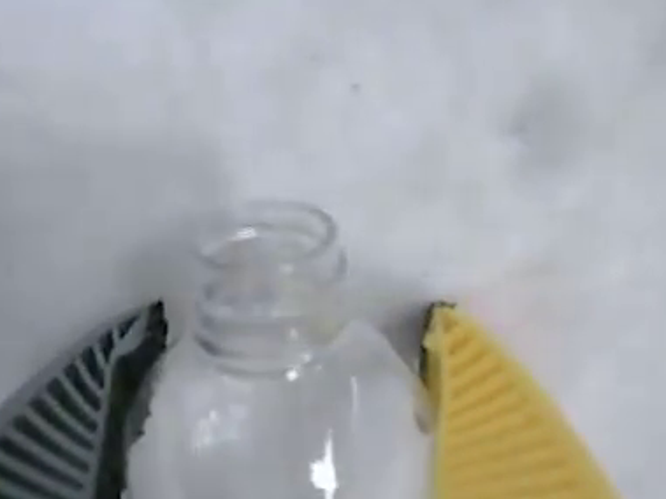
* **camera range to the surface at (478, 383):** 11 centimeters
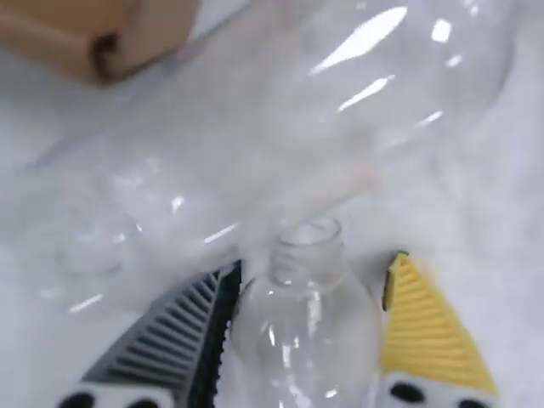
* **camera range to the surface at (34, 165):** 11 centimeters
